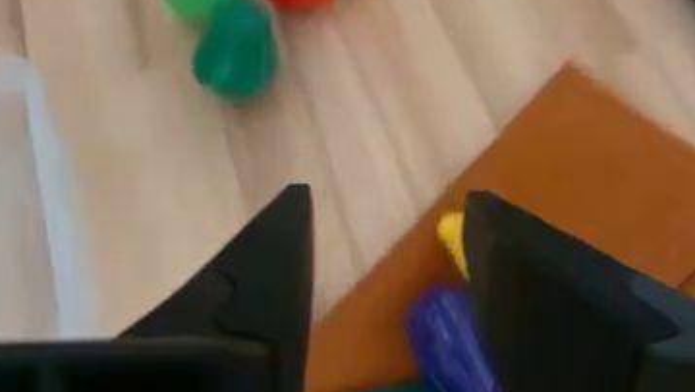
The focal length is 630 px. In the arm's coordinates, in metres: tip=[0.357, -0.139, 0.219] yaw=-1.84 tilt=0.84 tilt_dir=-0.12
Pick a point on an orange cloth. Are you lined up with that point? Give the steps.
Orange cloth: at (597, 192)
Going straight down, the gripper lands at: (412, 345)
Offset right in the picture ≈ 0.096 m
Offset up in the picture ≈ 0.071 m
Picture right, in the arm's axes = (cos(yaw), sin(yaw)) = (cos(-1.84), sin(-1.84)) = (-0.266, -0.964)
Picture up, in the arm's axes = (-sin(yaw), cos(yaw)) = (0.964, -0.266)
Move = offset right · picture right + offset up · picture up = 0.096 · (-0.266, -0.964) + 0.071 · (0.964, -0.266) = (0.043, -0.111) m
Target = tip + move = (0.357, -0.139) + (0.043, -0.111) = (0.400, -0.250) m
Distance to move = √(0.043² + (-0.111)²) = 0.119 m
Lined up (within 0.02 m)? 0.119 ≥ 0.02, so no
